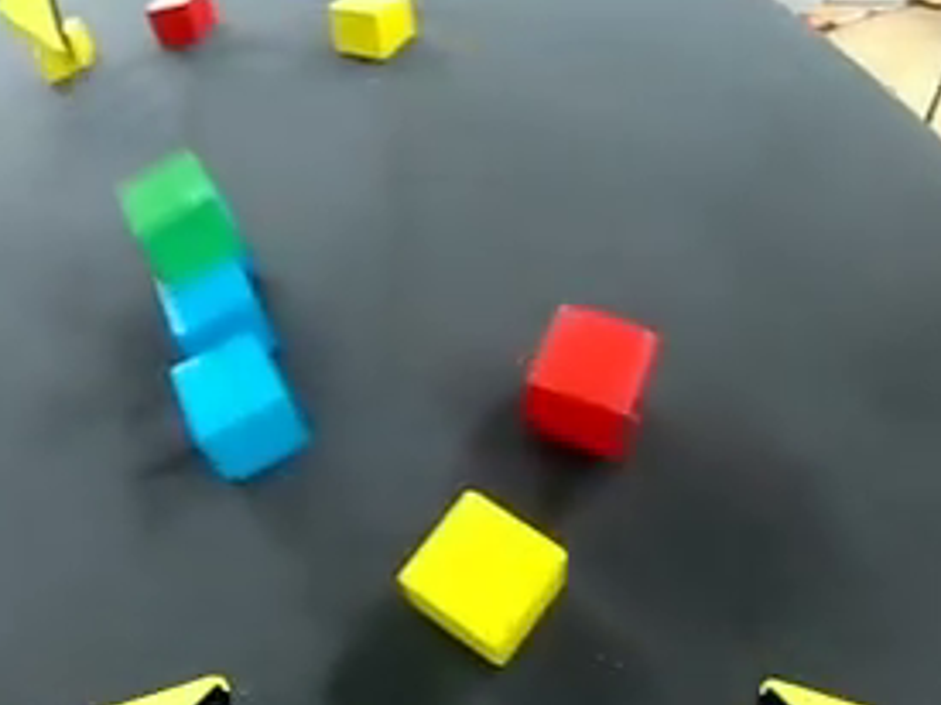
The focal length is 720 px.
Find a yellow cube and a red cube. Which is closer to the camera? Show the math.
Yellow cube: at (484, 576), depth: about 17.9 cm
Red cube: at (590, 364), depth: about 20.8 cm
Compare the depths: 17.9 < 20.8
Answer: yellow cube
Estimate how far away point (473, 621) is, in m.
0.17
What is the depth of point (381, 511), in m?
0.22
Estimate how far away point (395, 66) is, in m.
0.34
